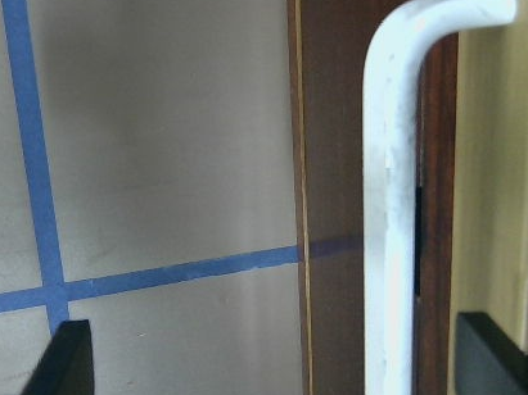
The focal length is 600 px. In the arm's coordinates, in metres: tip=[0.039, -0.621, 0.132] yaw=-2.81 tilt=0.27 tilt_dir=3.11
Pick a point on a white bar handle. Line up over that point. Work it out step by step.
White bar handle: pixel (388, 218)
Where the gripper would land: (179, 179)
Gap right in the image ≈ 0.023 m
Gap up in the image ≈ 0.038 m, ignoring height (the point only appears below the landing spot because of the viewpoint)
Image right, in the arm's axes = (cos(yaw), sin(yaw)) = (cos(-2.81), sin(-2.81)) = (-0.946, -0.326)
Image up, in the arm's axes = (-sin(yaw), cos(yaw)) = (0.326, -0.946)
Move = gap right × image right + gap up × image up = 0.023 × (-0.946, -0.326) + 0.038 × (0.326, -0.946) = (-0.009, -0.043) m
Goal = tip + move = (0.039, -0.621) + (-0.009, -0.043) = (0.030, -0.664) m
Length of the move = √((-0.009)² + (-0.043)²) = 0.044 m
Lined up already (within 0.02 m)? 0.044 ≥ 0.02, so no
